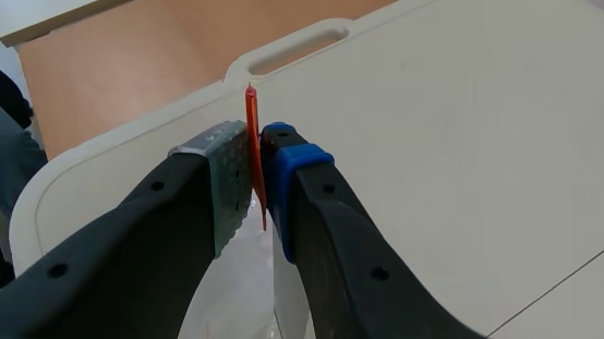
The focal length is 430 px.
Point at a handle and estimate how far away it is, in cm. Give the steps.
Location: (261, 59)
Edges: (226, 77), (351, 22)
Size in the image = sqrt((351 - 226)**2 + (77 - 22)**2) = 137 px
Actual size ~ 13.2 cm
Distance = focal length * actual size / size in the image = 430 * 13.2 / 137 = 41.4 cm
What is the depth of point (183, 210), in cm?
9.0
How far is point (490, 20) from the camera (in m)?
0.41
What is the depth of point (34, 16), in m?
0.77
